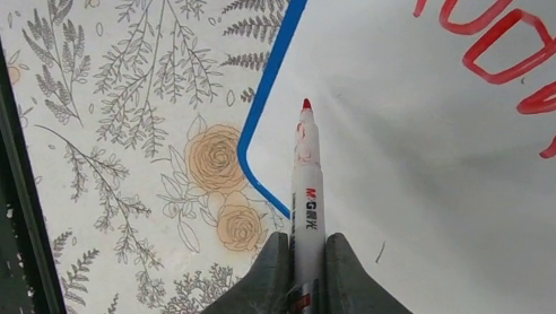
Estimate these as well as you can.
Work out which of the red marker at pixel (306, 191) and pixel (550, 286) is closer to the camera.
The red marker at pixel (306, 191) is in front.
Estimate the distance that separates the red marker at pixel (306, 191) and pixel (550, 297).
Somewhere around 10.6cm.
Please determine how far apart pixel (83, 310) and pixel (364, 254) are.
I get 17.7cm.
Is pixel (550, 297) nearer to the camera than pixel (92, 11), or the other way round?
Pixel (550, 297) is nearer the lens.
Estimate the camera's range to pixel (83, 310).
That's 29.6cm.
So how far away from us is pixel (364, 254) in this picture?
Roughly 23.3cm from the viewpoint.
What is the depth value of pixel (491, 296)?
Approximately 19.2cm.
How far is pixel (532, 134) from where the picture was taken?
Around 14.6cm.
